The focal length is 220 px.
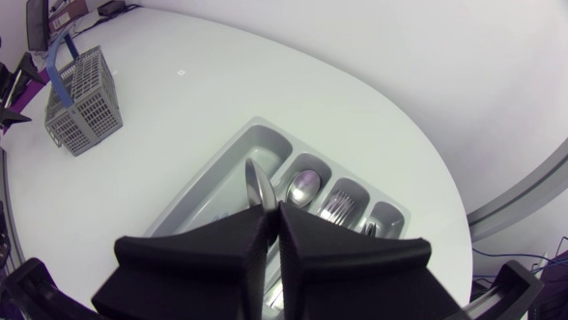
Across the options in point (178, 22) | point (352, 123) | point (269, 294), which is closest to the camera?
point (269, 294)

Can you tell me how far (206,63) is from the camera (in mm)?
492

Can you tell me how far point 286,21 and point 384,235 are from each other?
57.1 cm

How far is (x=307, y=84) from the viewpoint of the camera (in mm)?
482

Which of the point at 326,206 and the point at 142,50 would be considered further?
the point at 142,50

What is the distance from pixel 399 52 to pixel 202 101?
18.36 inches

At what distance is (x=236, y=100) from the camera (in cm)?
43.3

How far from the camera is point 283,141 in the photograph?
1.073 ft

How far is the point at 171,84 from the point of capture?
441 mm

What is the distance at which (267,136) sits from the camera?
0.340m

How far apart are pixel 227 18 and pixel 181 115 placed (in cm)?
44.5

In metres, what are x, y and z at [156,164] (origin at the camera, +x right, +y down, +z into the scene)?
(-0.220, 0.011, 0.336)

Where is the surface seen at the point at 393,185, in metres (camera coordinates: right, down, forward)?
(0.203, 0.048, 0.370)

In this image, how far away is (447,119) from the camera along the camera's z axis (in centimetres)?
45.8

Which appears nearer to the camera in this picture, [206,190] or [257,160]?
[206,190]

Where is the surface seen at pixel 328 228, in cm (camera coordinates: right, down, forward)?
(1.4, 2.2, 6.7)

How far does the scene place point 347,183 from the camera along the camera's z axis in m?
0.303

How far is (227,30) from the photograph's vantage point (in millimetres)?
596

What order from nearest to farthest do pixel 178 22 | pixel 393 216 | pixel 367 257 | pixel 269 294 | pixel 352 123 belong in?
1. pixel 367 257
2. pixel 269 294
3. pixel 393 216
4. pixel 352 123
5. pixel 178 22

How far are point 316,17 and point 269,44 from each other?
6.24 inches

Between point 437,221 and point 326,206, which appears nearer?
point 326,206

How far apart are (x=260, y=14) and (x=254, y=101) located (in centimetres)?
33.1

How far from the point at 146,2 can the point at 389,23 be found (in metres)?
1.089
